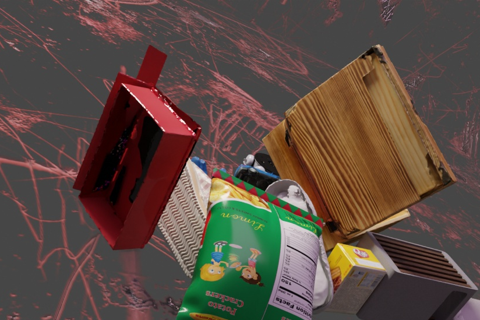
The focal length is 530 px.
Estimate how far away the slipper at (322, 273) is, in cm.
90.7
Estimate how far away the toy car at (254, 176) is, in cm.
116.6
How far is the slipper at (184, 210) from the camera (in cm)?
86.0
